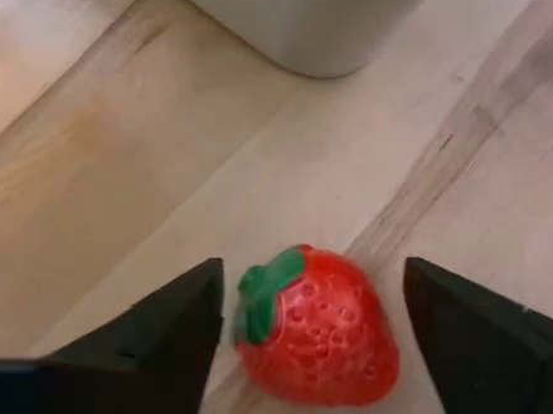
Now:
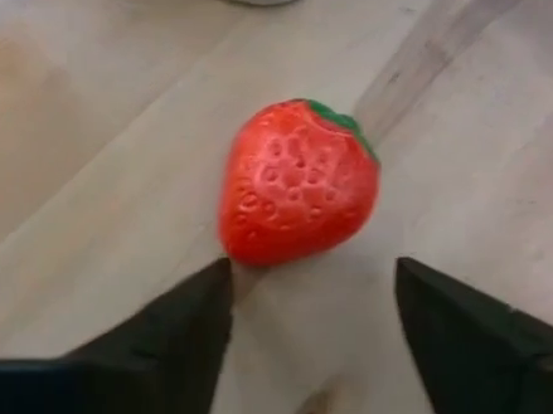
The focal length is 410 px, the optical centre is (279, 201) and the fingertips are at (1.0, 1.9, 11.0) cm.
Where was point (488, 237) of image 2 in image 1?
[536, 297]
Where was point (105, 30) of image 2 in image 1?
[175, 99]
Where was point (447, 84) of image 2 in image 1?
[496, 148]
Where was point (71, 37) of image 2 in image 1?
[145, 106]
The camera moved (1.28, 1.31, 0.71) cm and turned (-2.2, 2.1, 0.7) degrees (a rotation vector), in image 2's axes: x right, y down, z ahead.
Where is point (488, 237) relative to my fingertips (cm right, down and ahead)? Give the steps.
Same point in image 1: (536, 297)
Lens distortion: small
With the camera's turn undone = (536, 297) rotated by (2.2, -2.1, -0.7) degrees = (515, 276)
Parallax in y = 276 − 237 = 39 px
Pixels from centre = 276 − 201 = 75 px
Depth = (focal length × move down − pixels from centre × move ahead) ÷ parallax = (410 × 1.31 − 75 × 0.71) ÷ 39 = (537.1 − 53.25) ÷ 39 = 483.85 ÷ 39 = 12.4 cm
Right of the camera = (x − centre x) × depth ÷ focal length = (488 − 279) × 12.4 ÷ 410 = 6.3 cm
Down from the camera = (y − centre y) × depth ÷ focal length = (237 − 201) × 12.4 ÷ 410 = 1.1 cm
From the fingertips = (right, down, depth) − fingertips = (6.3, 1.1, 12.4) − (1.0, 1.9, 11.0) = (5.3, -0.8, 1.4) cm
Between the fingers? no
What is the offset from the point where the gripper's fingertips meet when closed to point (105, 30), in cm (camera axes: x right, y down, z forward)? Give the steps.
Same point in image 1: (175, 99)
Lens distortion: small
With the camera's turn undone = (175, 99) rotated by (2.2, -2.1, -0.7) degrees = (156, 82)
Parallax in y = 82 − 30 = 52 px
Pixels from centre = 82 − 201 = -119 px
Depth = (focal length × move down − pixels from centre × move ahead) ÷ parallax = (410 × 1.31 − (-119) × 0.71) ÷ 52 = (537.1 − (-84.49)) ÷ 52 = 621.59 ÷ 52 = 12.0 cm
Right of the camera = (x − centre x) × depth ÷ focal length = (105 − 279) × 12.0 ÷ 410 = -5.1 cm
Down from the camera = (y − centre y) × depth ÷ focal length = (30 − 201) × 12.0 ÷ 410 = -5.0 cm
From the fingertips = (right, down, depth) − fingertips = (-5.1, -5.0, 12.0) − (1.0, 1.9, 11.0) = (-6.1, -6.9, 1.0) cm
Between the fingers? no
